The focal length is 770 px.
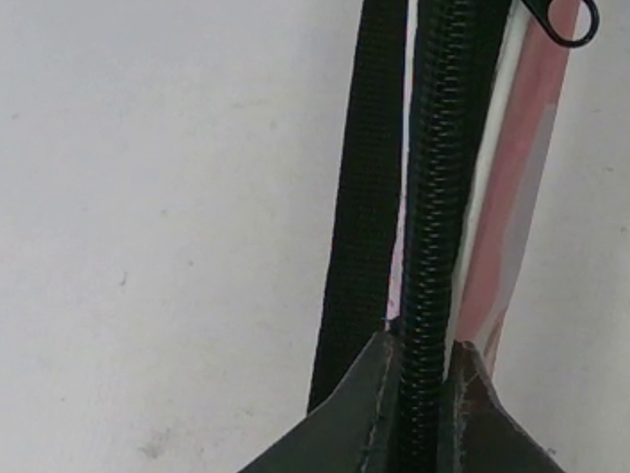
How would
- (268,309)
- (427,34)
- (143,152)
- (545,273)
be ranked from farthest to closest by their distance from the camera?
(143,152) → (268,309) → (545,273) → (427,34)

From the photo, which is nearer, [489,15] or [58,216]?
[489,15]

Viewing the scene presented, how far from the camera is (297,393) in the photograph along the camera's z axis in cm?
44.7

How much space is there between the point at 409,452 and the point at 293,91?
0.418 meters

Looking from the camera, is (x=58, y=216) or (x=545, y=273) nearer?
(x=545, y=273)

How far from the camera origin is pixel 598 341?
0.408 m

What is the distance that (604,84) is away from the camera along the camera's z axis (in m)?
0.452

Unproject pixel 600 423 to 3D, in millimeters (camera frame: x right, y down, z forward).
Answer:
(154, 102, 395)

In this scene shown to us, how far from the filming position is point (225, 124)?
51.3cm

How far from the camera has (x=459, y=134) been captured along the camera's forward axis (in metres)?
0.121

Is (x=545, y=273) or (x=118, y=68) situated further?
(x=118, y=68)

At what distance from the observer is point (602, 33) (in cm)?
46.3

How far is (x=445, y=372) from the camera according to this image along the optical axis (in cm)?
11.8

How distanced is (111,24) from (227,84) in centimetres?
10.0

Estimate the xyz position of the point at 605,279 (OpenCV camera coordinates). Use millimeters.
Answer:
(165, 24, 417)

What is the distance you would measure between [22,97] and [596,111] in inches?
14.89

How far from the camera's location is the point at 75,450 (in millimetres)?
473

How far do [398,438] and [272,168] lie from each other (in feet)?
1.310

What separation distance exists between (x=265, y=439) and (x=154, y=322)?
3.95 inches

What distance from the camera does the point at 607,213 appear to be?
0.428 metres

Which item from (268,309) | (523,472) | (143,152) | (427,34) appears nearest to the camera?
(523,472)

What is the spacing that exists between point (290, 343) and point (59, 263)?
0.159 metres

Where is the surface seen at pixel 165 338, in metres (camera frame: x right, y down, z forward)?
(-0.086, 0.061, 0.479)
